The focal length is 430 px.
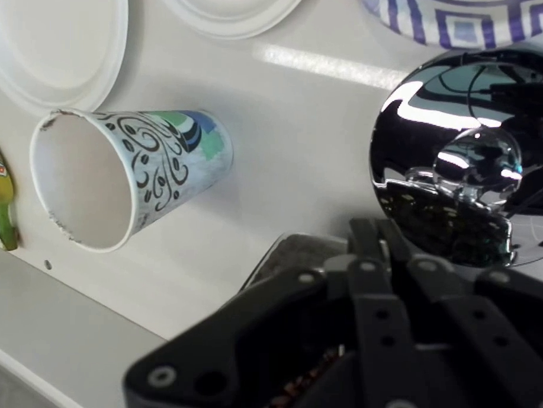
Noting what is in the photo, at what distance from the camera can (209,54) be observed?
32.1 cm

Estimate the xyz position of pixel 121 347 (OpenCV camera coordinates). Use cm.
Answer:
(-14.8, 14.2, 43.6)

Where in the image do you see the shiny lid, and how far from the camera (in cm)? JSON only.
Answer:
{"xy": [492, 146], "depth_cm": 23.2}

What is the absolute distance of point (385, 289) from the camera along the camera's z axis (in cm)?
11.4

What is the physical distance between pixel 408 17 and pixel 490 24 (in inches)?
1.51

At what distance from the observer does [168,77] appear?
347 mm

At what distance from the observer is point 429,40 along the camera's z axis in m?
0.214

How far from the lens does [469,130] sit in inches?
9.26

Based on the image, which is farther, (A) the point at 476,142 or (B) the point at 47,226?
(B) the point at 47,226

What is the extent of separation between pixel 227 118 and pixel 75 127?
0.107 meters

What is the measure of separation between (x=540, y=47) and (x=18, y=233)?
1.797 feet

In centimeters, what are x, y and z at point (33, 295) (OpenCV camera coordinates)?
(-26.1, 10.0, 49.0)

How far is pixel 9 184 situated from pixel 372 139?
0.415m

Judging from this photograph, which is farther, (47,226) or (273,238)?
(47,226)

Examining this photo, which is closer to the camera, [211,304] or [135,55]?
[135,55]

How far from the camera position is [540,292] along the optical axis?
110 millimetres

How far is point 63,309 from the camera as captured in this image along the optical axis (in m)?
0.475

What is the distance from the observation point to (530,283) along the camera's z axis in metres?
0.114
